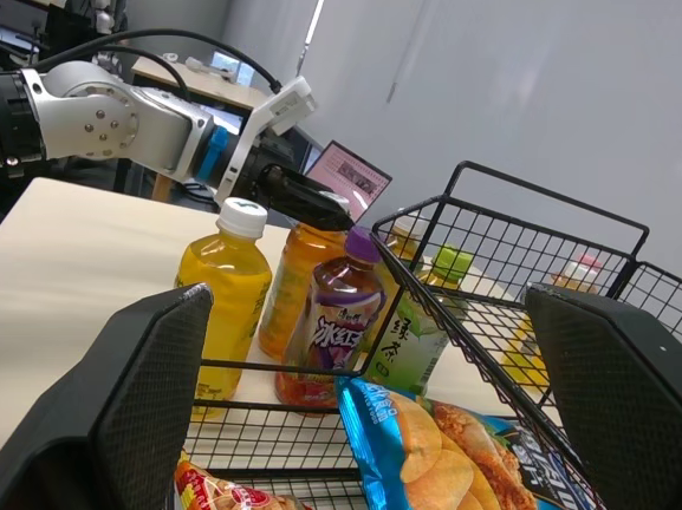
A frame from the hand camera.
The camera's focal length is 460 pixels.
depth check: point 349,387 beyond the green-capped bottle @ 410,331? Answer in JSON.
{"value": false}
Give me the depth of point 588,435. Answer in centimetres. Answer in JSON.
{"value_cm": 8.0}
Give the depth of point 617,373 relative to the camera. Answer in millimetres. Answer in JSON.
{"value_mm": 71}
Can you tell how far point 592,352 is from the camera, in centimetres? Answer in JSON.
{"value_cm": 7.8}
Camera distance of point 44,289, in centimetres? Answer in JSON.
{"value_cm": 40.2}
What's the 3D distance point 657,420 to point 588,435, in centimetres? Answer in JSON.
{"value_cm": 1.8}
